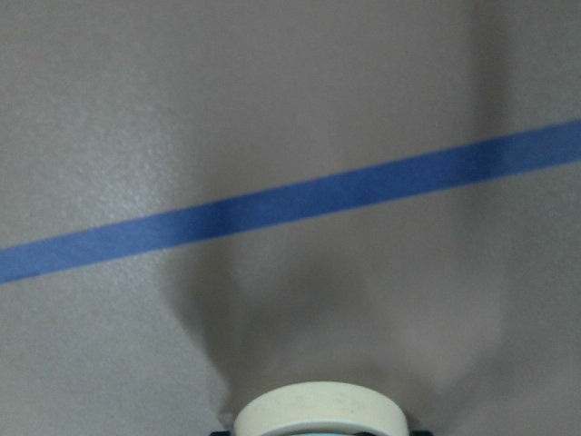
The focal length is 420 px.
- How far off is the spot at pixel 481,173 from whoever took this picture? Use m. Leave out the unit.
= 0.103
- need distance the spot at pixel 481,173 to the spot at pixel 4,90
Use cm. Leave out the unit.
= 11.1
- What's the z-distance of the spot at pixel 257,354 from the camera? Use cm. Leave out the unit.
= 13.8
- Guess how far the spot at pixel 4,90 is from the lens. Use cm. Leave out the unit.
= 9.1
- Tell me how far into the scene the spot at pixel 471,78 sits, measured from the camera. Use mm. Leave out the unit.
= 90
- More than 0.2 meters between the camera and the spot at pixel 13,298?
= no
